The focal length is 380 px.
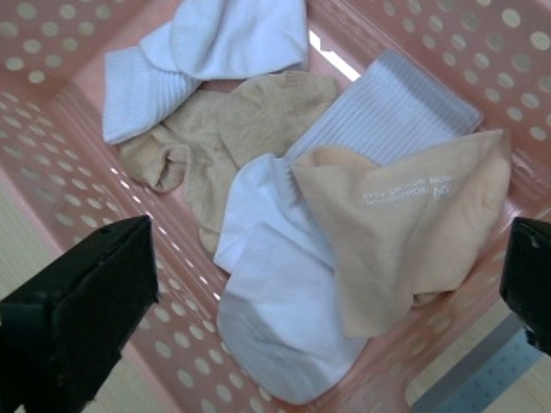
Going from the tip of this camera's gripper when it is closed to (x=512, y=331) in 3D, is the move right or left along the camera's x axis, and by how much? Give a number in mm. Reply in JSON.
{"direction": "right", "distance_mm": 65}

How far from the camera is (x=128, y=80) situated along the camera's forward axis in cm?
24.0

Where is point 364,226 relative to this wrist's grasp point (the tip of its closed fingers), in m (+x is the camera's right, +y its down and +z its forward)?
(0.024, 0.002, 0.050)

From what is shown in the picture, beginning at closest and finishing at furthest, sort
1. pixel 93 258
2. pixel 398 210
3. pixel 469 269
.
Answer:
pixel 93 258 → pixel 398 210 → pixel 469 269

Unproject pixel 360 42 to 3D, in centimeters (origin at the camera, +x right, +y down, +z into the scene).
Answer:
(5.2, -10.0, 22.5)

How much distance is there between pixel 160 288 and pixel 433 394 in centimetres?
13.3

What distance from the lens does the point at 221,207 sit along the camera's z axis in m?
0.214

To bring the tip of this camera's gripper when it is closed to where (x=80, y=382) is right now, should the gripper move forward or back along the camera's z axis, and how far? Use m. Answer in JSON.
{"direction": "back", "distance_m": 0.047}

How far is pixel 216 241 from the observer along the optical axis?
0.703 ft

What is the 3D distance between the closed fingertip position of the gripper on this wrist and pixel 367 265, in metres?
0.062

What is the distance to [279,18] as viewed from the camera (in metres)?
0.227

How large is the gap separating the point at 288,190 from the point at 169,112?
0.306 ft

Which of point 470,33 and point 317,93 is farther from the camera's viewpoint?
point 317,93

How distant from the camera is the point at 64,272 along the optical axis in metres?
0.066

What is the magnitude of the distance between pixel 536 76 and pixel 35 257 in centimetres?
30.1

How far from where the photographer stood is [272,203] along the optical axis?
0.665ft

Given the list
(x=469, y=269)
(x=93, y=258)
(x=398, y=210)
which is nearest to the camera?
(x=93, y=258)

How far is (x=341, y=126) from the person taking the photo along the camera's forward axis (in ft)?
0.665

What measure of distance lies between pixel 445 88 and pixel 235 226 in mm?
141

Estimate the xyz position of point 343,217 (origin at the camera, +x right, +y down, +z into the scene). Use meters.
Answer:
(0.031, 0.005, 0.167)

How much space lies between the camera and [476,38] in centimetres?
17.0

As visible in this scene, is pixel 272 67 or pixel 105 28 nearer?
pixel 272 67

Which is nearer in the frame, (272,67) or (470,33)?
(470,33)

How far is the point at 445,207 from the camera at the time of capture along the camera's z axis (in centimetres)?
17.0

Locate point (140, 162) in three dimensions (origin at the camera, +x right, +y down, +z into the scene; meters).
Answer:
(-0.083, -0.027, 0.234)

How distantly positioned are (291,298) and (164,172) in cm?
10.7

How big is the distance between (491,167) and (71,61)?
0.262 metres
